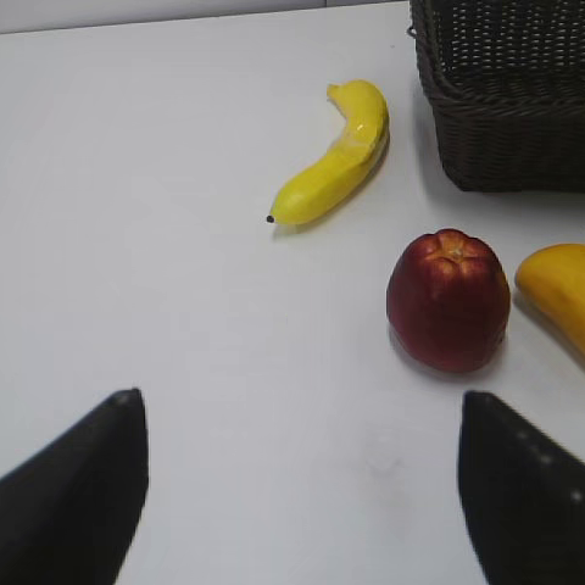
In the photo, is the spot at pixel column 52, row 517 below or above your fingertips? The spot at pixel column 52, row 517 appears below the fingertips in the photo.
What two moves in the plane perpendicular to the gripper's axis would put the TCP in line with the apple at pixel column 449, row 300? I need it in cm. You'd move 8.3cm right and 5.6cm down.
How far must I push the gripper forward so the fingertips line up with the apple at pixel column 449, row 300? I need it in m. 0.193m more.
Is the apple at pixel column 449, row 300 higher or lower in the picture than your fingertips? In the picture, the apple at pixel column 449, row 300 appears higher than the fingertips.
